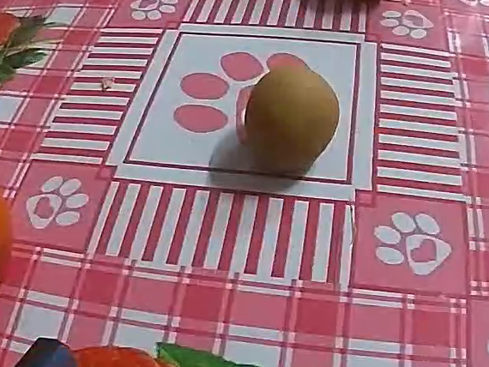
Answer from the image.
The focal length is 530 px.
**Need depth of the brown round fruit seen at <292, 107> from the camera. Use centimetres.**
13.2 cm

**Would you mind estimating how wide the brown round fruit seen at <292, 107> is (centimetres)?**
2.4 cm

